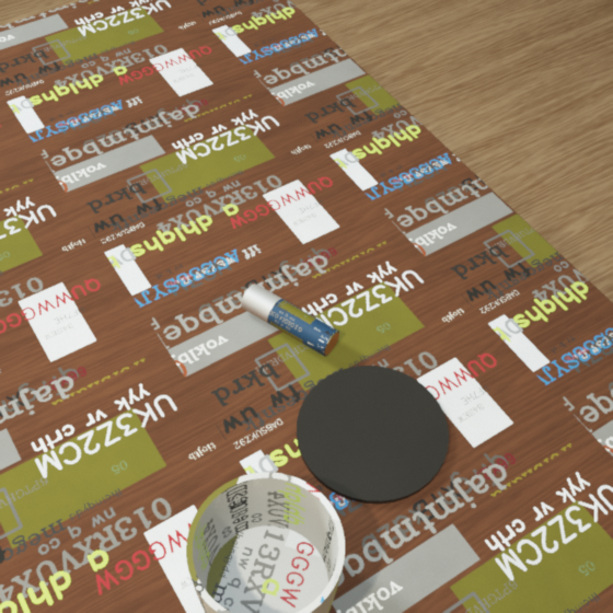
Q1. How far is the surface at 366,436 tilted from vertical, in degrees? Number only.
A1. 90

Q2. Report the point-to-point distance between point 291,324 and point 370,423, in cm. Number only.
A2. 8.0

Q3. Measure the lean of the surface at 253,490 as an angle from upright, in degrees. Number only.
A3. 2

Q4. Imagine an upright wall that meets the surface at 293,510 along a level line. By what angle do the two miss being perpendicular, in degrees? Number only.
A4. 87

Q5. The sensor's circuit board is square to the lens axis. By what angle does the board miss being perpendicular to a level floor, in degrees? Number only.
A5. 53

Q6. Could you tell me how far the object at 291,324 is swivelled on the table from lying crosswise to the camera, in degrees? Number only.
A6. 35

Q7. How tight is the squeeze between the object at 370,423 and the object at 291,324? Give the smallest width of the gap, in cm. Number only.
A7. 1.3

